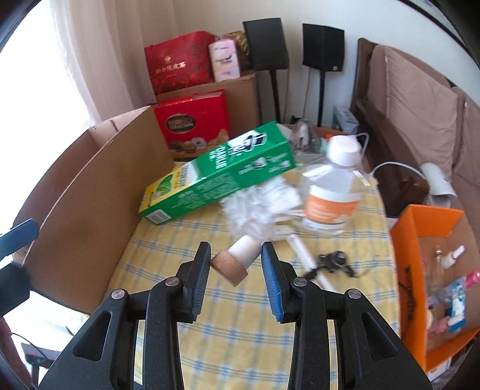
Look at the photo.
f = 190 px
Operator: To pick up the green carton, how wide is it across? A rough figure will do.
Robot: 7 cm
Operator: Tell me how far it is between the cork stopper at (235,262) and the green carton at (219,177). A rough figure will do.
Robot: 13 cm
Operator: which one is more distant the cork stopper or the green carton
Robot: the green carton
